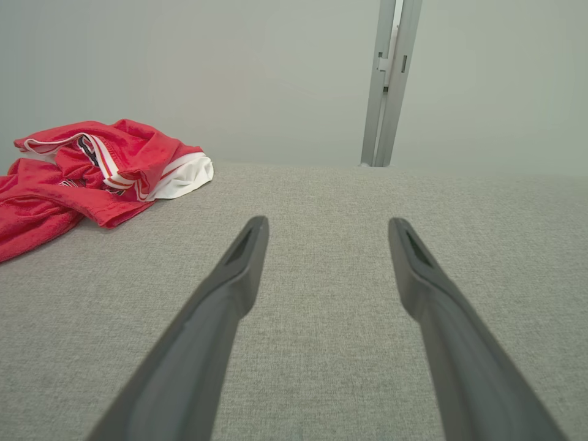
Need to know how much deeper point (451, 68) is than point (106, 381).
Around 17 in.
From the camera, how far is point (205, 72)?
Around 26 in.
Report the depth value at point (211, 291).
Around 3 in.
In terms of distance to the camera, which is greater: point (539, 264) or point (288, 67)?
Point (288, 67).
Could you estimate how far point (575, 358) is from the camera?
Around 7 in.
